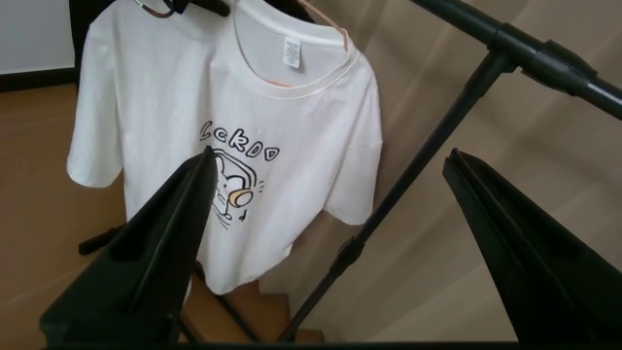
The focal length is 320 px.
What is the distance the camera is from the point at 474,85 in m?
0.40

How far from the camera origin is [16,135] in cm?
149.7

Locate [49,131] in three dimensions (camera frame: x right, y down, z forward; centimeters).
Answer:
(-132.9, -21.7, 158.7)

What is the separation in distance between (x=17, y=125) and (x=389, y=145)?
6.035 feet

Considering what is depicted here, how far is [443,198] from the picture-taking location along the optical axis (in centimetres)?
66.8

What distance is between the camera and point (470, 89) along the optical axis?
1.338 ft

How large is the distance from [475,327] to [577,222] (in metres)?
0.35

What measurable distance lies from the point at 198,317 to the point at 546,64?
132.5cm

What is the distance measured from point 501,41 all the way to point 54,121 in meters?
2.04

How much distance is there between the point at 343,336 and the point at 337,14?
1.05m

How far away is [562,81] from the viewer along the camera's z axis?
35.0cm

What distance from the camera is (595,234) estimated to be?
1.746 ft

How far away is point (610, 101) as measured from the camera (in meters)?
0.34

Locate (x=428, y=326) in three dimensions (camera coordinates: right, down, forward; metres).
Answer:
(0.330, 0.417, 0.845)

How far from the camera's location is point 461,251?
27.27 inches

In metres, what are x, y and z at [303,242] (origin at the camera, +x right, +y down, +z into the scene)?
(-0.013, 0.233, 1.065)

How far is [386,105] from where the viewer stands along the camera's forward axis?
0.67m
